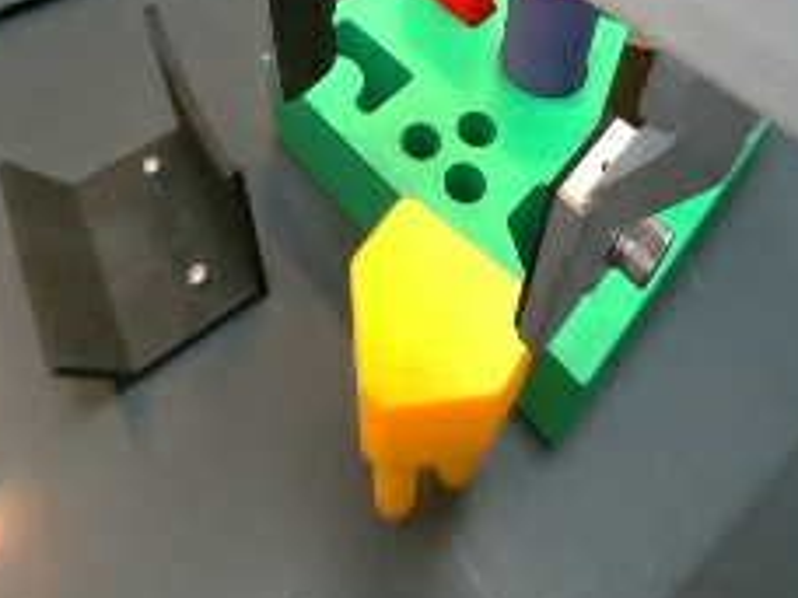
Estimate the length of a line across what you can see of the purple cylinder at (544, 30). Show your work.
Actual span ≈ 4.4 cm
Opposite edges: (507, 23), (589, 40)
Span in the image = √((589 - 507)² + (40 - 23)²) = 84 px
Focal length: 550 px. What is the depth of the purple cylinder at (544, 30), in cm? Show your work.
Depth = focal length · actual span / span in the image = 550 · 4.4 / 84 = 28.8 cm
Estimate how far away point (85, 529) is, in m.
0.250
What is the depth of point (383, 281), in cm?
18.9
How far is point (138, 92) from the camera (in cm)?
38.4
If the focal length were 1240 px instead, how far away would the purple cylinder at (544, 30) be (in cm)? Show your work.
Depth = focal length · actual span / span in the image = 1240 · 4.4 / 84 = 65.0 cm
